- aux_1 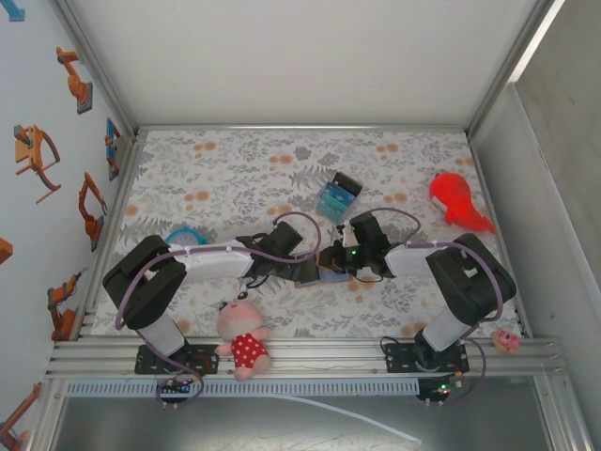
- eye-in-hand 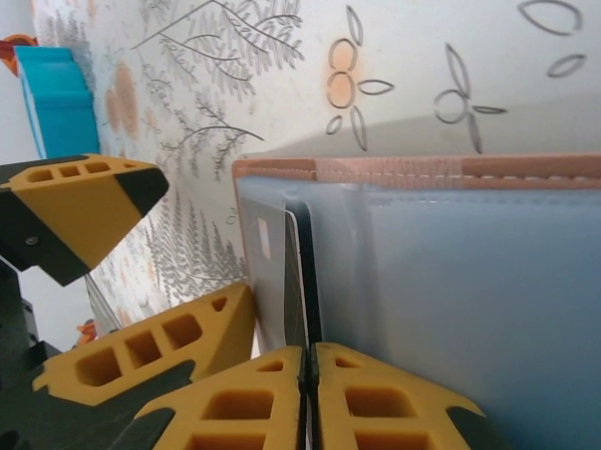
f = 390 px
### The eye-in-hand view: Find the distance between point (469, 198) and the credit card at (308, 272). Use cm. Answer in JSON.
{"answer_cm": 5.0}

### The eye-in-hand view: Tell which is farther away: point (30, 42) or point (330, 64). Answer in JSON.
{"answer": "point (30, 42)"}

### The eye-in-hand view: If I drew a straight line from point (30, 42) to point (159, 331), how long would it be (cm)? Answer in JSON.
{"answer_cm": 63.8}

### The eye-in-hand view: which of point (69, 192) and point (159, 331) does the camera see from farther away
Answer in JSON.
{"answer": "point (69, 192)"}

